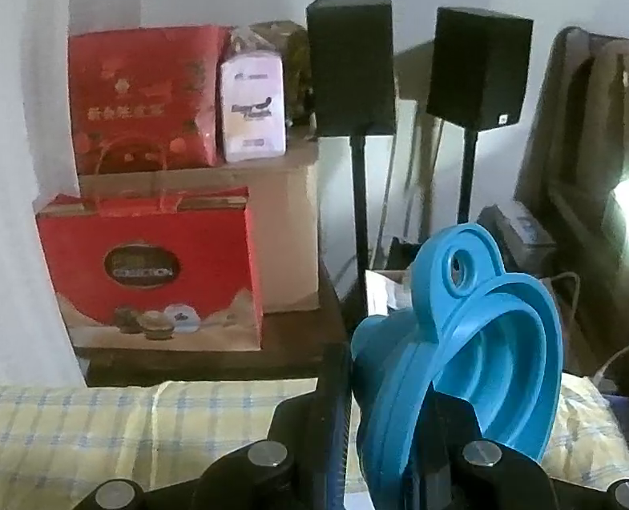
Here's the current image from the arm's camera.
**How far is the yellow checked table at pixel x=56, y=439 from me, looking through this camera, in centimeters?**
36.9

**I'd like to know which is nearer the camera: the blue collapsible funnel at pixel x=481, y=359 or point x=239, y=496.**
point x=239, y=496

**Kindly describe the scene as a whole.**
A black gripper holds a blue funnel above a surface covered with a yellow checked cloth. Behind it, red packages and a cardboard box are stacked beside two black speakers on stands. The setting appears to be an indoor room with pale walls.

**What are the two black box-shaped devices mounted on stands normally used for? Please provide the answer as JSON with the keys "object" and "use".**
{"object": "speakers", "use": "playing sound"}

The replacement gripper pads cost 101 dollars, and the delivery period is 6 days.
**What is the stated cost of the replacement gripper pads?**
The replacement gripper pads cost 101 dollars.

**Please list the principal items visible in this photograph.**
The items in view include a blue funnel, a black gripper, red boxes, a cardboard box, two black speakers on stands and a yellow checked cloth.

